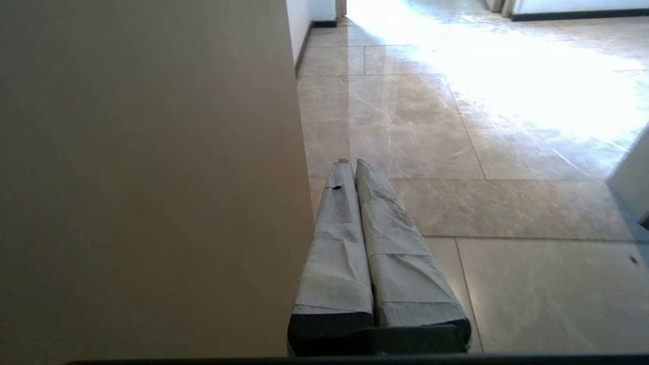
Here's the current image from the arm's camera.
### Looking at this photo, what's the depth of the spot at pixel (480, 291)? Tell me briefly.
The estimated depth of the spot at pixel (480, 291) from the camera is 0.814 m.

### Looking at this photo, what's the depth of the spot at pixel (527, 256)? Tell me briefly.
The estimated depth of the spot at pixel (527, 256) from the camera is 0.876 m.

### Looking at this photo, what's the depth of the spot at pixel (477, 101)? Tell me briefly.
The estimated depth of the spot at pixel (477, 101) from the camera is 1.470 m.

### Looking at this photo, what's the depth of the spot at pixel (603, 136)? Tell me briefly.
The estimated depth of the spot at pixel (603, 136) from the camera is 1.238 m.

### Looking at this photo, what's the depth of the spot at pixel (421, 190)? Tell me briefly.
The estimated depth of the spot at pixel (421, 190) from the camera is 1.082 m.

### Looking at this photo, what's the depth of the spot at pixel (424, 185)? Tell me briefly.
The estimated depth of the spot at pixel (424, 185) from the camera is 1.097 m.

